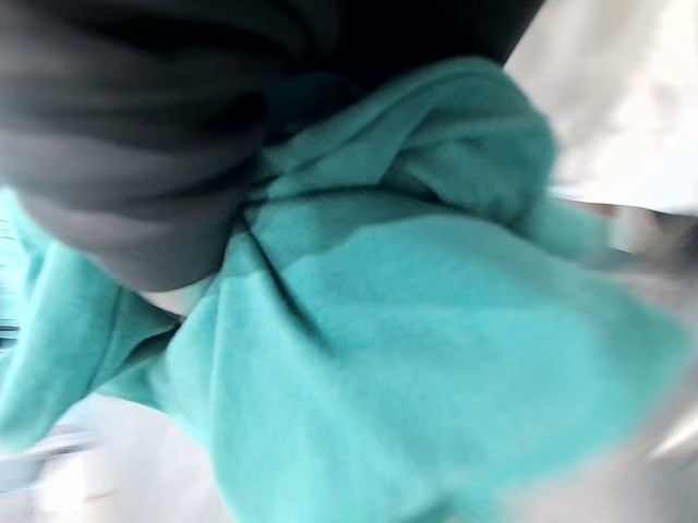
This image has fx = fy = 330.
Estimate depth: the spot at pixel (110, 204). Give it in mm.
73 millimeters
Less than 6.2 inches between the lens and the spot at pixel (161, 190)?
yes
